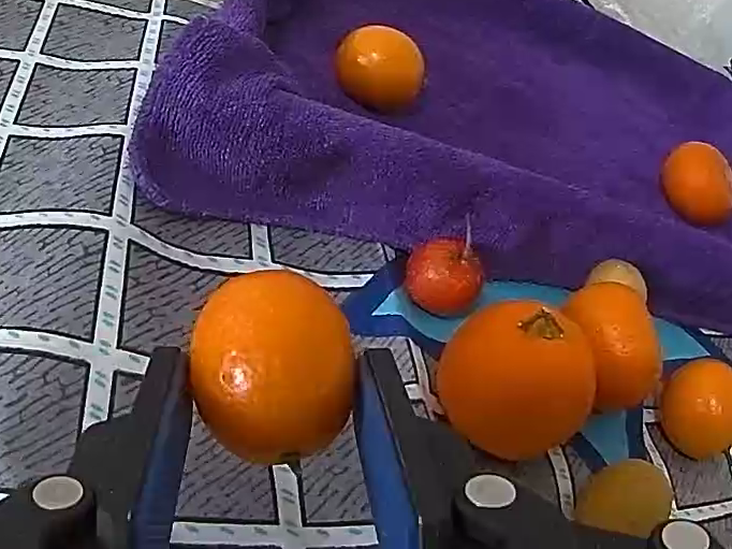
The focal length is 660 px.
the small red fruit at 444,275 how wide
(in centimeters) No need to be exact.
2 cm
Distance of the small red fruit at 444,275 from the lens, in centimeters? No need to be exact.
18 cm
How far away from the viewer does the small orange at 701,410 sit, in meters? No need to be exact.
0.16 m
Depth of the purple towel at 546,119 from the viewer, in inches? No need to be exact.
12 in
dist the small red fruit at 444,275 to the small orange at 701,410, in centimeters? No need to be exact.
9 cm
